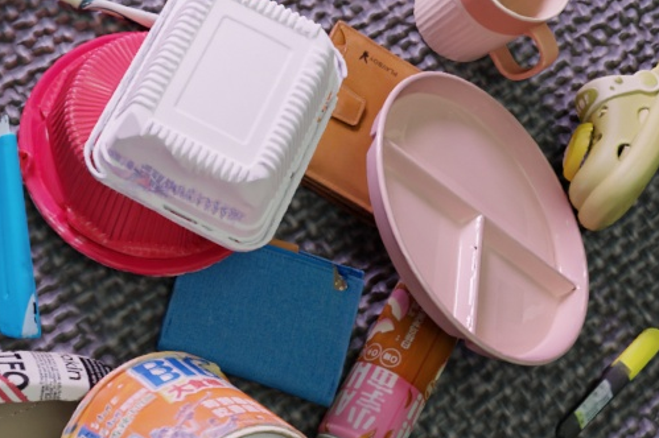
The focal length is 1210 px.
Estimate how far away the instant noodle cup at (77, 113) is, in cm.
85.1
